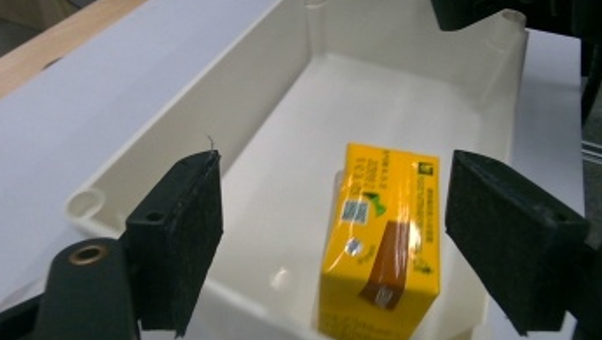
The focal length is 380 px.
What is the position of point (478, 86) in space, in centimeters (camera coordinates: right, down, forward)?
(15.6, -7.4, 33.0)

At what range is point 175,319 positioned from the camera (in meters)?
0.07

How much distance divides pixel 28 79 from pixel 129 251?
436 mm

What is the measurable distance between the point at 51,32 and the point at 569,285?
563mm

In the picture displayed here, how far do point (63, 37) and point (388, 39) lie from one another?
1.268 feet

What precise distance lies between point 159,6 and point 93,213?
1.215 feet

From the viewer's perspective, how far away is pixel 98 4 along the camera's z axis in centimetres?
50.1

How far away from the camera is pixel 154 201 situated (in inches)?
2.95

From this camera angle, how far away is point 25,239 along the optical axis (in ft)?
0.84

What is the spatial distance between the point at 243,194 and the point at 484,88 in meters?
0.22

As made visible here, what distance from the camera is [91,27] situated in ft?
1.52

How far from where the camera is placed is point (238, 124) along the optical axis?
29.3 centimetres

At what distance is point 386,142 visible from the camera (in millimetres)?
315

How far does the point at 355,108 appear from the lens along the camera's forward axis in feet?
1.12

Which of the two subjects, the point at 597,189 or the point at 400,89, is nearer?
the point at 400,89

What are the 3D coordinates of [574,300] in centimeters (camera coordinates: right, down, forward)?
(4.9, 2.3, 6.9)

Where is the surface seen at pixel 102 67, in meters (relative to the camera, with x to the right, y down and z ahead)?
(-0.204, -0.106, 0.380)

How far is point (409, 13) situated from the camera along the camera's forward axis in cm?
32.8

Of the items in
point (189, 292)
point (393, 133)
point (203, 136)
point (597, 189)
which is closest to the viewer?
point (189, 292)

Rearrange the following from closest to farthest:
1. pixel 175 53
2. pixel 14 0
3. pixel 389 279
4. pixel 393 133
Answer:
pixel 389 279
pixel 393 133
pixel 175 53
pixel 14 0

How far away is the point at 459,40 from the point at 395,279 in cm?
26.5

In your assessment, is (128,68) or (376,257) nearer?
(376,257)
